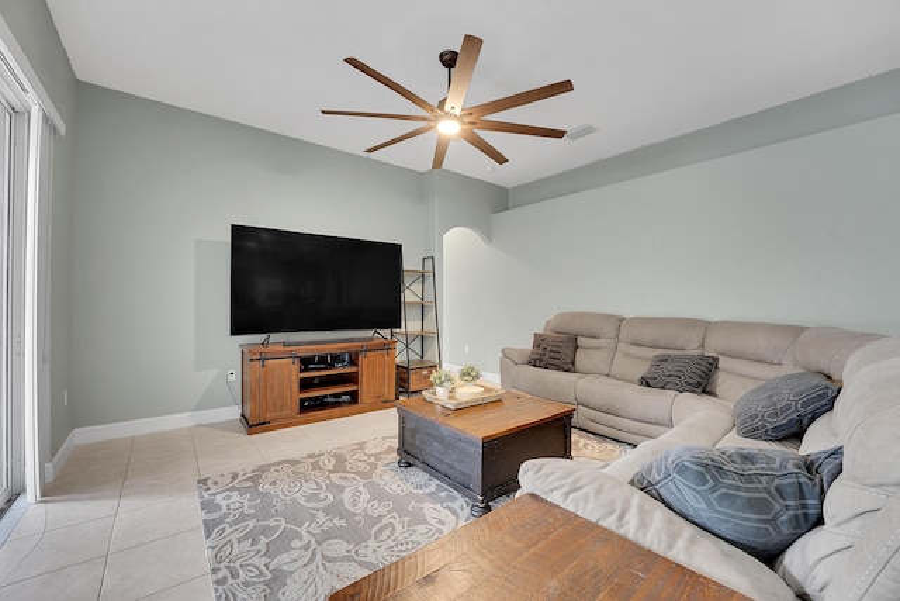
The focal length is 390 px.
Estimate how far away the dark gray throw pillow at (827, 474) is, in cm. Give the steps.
Edges: (824, 449), (824, 496)
Real size: about 11.6 cm
Apparent size = 496 - 449 = 47 px
Distance = focal length * real size / apparent size = 390 * 11.6 / 47 = 96.3 cm
